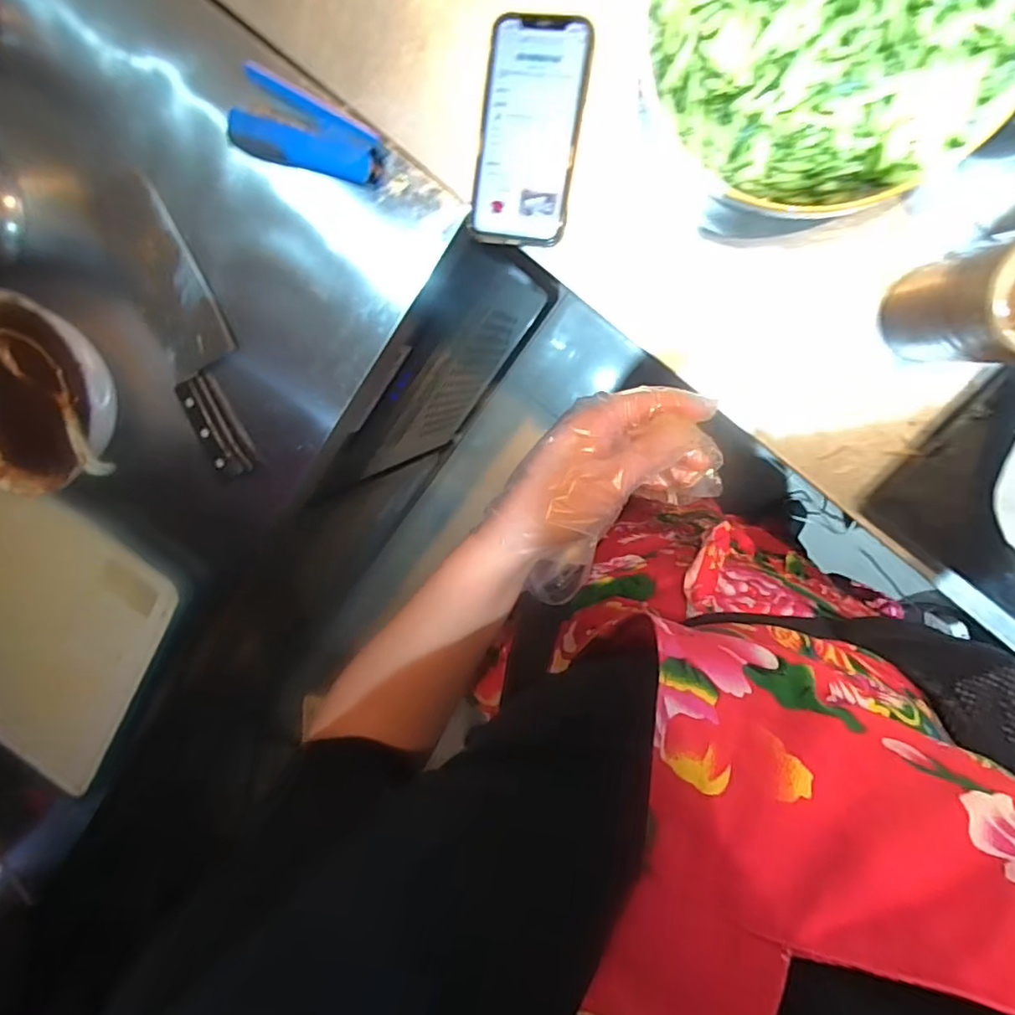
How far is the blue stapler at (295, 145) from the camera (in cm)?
45.1
